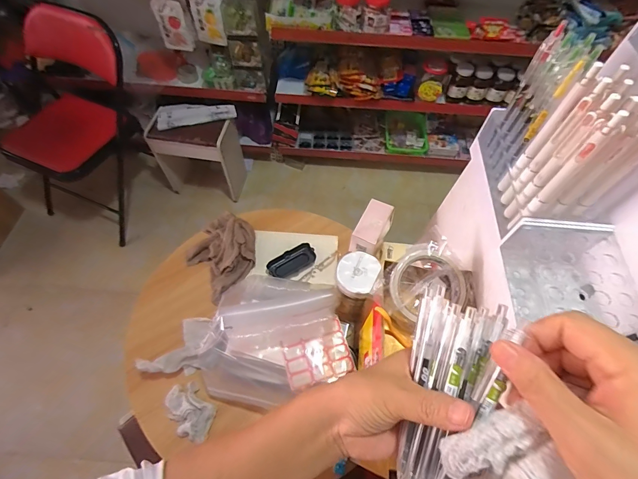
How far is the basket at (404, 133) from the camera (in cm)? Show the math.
Edges: (384, 133), (427, 133)
Actual span ≈ 21.9 cm
Span in pixels = 427 − 384 = 43 px
Focal length ≈ 340 px
Depth = focal length × actual span / span in pixels = 340 × 21.9 / 43 = 173.2 cm
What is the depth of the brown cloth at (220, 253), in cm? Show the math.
Edges: (228, 213), (215, 305)
Actual span ≈ 21.0 cm
Span in pixels = √((228 − 215)² + (305 − 213)²) = 93 px
Depth = focal length × actual span / span in pixels = 340 × 21.0 / 93 = 76.8 cm
